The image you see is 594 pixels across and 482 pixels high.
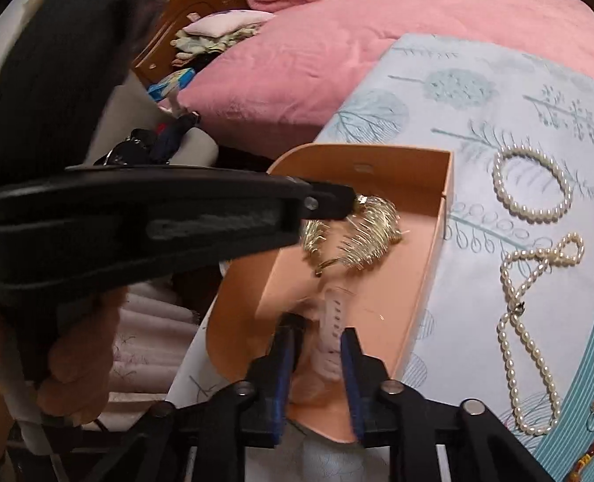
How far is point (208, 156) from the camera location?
81.3cm

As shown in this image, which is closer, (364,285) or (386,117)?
(364,285)

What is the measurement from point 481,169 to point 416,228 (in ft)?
0.261

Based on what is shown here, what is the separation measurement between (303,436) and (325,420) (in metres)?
0.042

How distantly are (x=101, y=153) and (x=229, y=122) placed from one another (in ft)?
1.845

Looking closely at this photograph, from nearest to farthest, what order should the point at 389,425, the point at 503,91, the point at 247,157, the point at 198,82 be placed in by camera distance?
the point at 389,425, the point at 503,91, the point at 198,82, the point at 247,157

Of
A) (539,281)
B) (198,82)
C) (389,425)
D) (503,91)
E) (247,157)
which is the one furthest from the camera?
(247,157)

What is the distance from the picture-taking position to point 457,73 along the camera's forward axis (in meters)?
0.228

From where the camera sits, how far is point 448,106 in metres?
0.213

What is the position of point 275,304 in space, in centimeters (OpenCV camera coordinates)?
(-1.7, 5.0, 20.7)

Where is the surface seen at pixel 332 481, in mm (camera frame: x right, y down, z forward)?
(21, 162, 128)

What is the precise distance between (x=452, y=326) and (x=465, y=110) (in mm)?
204

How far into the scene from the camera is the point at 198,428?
59mm

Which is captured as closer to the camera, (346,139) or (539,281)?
(539,281)

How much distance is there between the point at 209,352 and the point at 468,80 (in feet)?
1.185

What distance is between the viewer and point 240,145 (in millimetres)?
940

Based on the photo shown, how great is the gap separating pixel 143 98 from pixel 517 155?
44.64 inches

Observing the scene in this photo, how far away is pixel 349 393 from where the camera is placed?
7.7cm

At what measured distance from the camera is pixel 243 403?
0.221 ft

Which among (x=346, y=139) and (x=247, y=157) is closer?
(x=346, y=139)

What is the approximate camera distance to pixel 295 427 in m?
0.158

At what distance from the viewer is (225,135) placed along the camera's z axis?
0.918m

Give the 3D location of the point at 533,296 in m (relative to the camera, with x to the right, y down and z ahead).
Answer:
(0.150, 0.031, 0.120)
